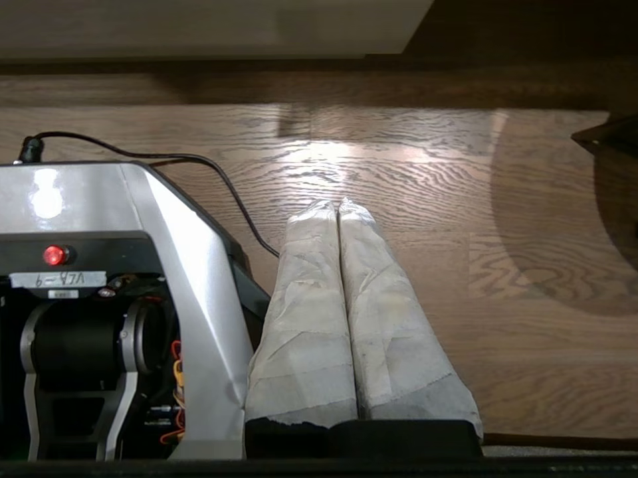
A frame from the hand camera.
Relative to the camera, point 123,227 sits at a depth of 54.3 centimeters.
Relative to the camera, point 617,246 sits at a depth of 82.4 centimeters.
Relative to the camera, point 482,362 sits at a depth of 82.1 centimeters.
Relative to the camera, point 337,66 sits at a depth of 79.0 centimeters.
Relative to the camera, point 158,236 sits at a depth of 54.4 centimeters.
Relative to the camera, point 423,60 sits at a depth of 79.6 centimeters.
